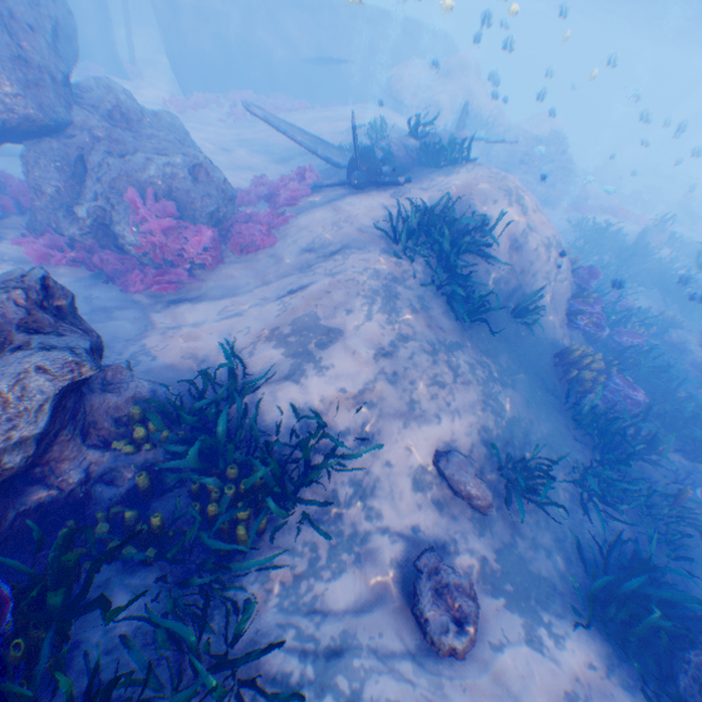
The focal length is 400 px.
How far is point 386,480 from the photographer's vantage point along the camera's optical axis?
6540 millimetres

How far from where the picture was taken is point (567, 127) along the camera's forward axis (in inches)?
2932

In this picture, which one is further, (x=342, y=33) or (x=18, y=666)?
(x=342, y=33)

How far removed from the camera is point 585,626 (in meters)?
6.02

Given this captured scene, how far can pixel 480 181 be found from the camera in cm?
1090

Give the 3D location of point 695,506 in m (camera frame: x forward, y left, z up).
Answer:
(8.63, -7.60, -3.44)

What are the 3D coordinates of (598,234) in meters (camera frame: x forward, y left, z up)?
(19.30, -11.96, 5.62)

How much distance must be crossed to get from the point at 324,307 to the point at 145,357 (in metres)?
3.64

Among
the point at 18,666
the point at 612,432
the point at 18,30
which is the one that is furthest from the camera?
the point at 18,30

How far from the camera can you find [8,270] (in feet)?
30.0

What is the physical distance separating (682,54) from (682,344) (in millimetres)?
65855

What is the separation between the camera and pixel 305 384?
6.90 m

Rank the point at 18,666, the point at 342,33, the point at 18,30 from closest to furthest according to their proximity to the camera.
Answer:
the point at 18,666 → the point at 18,30 → the point at 342,33

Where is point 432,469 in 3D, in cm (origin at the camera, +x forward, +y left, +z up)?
(683, -141, -204)

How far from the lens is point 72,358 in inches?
176

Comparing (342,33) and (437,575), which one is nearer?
(437,575)

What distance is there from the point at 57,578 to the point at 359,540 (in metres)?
3.67

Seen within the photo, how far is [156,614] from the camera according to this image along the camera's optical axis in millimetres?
4102

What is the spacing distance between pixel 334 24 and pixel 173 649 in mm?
35106

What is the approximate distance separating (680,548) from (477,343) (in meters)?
5.59

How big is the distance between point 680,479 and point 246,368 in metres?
9.86

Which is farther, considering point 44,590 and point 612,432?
point 612,432

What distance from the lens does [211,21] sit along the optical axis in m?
24.2
